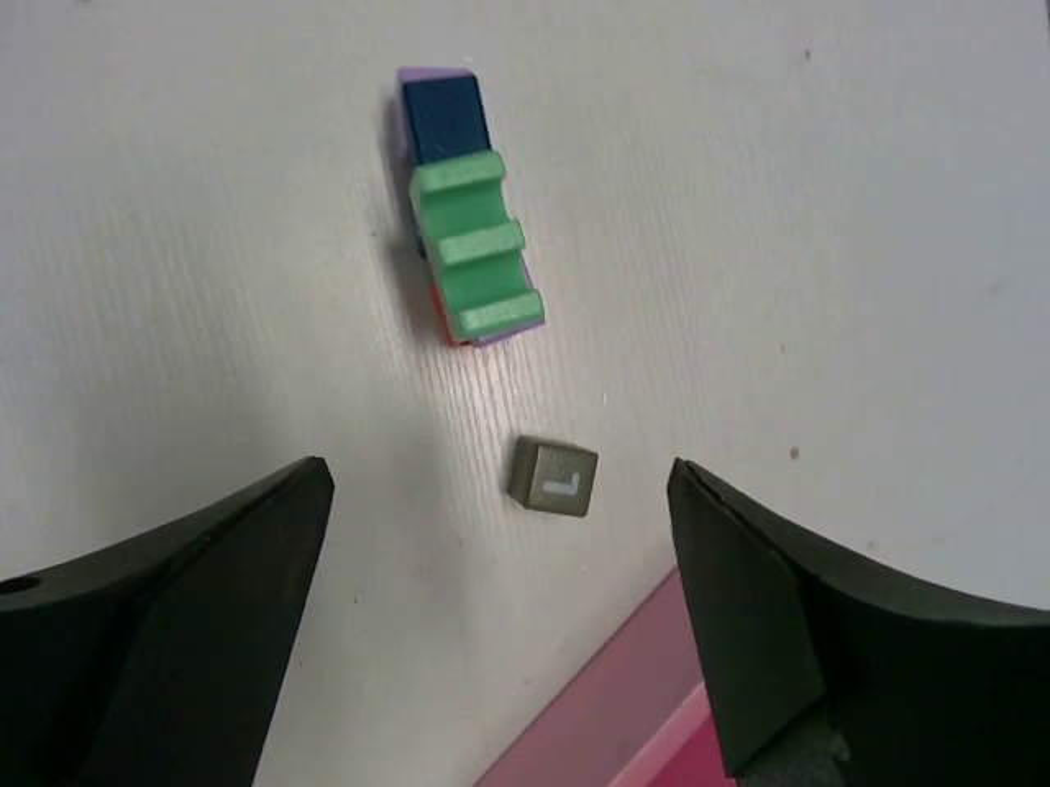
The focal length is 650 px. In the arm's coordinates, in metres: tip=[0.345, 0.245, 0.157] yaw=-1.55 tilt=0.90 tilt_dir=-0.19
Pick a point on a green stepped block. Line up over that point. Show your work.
Green stepped block: pixel (476, 245)
Where the gripper would land: (427, 435)
Gap right in the image ≈ 0.007 m
Gap up in the image ≈ 0.069 m
Image right, in the arm's axes = (cos(yaw), sin(yaw)) = (cos(-1.55), sin(-1.55)) = (0.021, -1.000)
Image up, in the arm's axes = (-sin(yaw), cos(yaw)) = (1.000, 0.021)
Move = gap right × image right + gap up × image up = 0.007 × (0.021, -1.000) + 0.069 × (1.000, 0.021) = (0.069, -0.006) m
New position = tip + move = (0.345, 0.245) + (0.069, -0.006) = (0.414, 0.239) m
Distance to move = √(0.069² + (-0.006)²) = 0.069 m
Lined up to begin with (within 0.02 m)? 0.069 ≥ 0.02, so no
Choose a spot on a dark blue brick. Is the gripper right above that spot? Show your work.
Dark blue brick: pixel (447, 123)
Where the gripper would land: (427, 435)
Gap right in the image ≈ 0.002 m
Gap up in the image ≈ 0.121 m
Image right, in the arm's axes = (cos(yaw), sin(yaw)) = (cos(-1.55), sin(-1.55)) = (0.021, -1.000)
Image up, in the arm's axes = (-sin(yaw), cos(yaw)) = (1.000, 0.021)
Move = gap right × image right + gap up × image up = 0.002 × (0.021, -1.000) + 0.121 × (1.000, 0.021) = (0.121, 0.001) m
New position = tip + move = (0.345, 0.245) + (0.121, 0.001) = (0.466, 0.246) m
Distance to move = √(0.121² + 0.001²) = 0.121 m
Lined up (within 0.02 m)? 0.121 ≥ 0.02, so no
